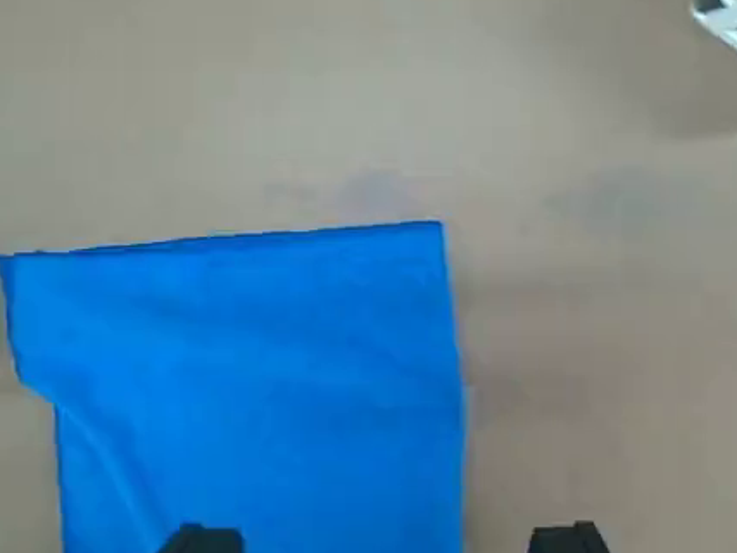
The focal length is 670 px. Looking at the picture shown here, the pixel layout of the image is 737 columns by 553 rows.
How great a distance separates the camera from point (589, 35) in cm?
56.5

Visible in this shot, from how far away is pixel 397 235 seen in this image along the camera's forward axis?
58.4 cm

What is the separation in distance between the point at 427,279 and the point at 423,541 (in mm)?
251

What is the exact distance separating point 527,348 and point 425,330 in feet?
0.31

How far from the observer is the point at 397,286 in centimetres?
58.9

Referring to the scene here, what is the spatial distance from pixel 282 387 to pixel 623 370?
0.31m

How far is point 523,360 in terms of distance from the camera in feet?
1.96

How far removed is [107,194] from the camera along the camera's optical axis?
1.955 ft

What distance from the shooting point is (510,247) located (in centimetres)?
58.7

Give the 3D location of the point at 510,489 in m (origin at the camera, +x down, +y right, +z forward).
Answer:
(0.202, 0.134, 0.612)

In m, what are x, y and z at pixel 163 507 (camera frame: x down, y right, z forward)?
(0.213, -0.189, 0.621)

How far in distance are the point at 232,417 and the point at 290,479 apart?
7.9 cm

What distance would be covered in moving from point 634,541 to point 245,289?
441 millimetres

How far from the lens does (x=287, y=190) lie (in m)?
0.59

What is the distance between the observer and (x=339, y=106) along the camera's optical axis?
1.900 feet

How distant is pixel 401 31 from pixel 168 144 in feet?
0.71

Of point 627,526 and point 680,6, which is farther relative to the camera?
point 627,526

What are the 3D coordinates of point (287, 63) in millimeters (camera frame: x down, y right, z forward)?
(-176, -66, 577)

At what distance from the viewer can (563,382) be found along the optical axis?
0.60 metres

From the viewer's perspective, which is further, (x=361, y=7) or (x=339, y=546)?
(x=339, y=546)
